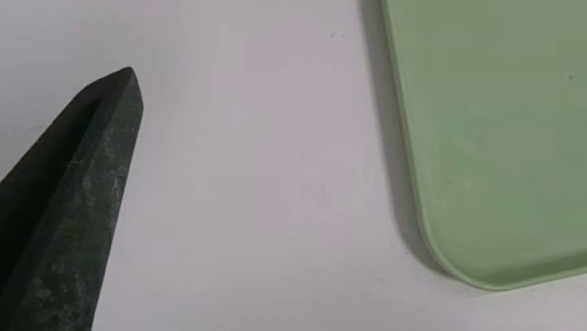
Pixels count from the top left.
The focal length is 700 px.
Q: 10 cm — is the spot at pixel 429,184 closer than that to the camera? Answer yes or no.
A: no
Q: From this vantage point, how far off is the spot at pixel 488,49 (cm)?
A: roughly 30.7 cm
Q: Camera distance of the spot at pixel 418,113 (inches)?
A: roughly 11.8 in
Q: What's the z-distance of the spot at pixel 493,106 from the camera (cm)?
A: roughly 30.5 cm
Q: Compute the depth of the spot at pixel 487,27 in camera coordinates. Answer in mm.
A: roughly 307 mm
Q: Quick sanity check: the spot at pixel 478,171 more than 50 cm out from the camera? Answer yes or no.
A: no
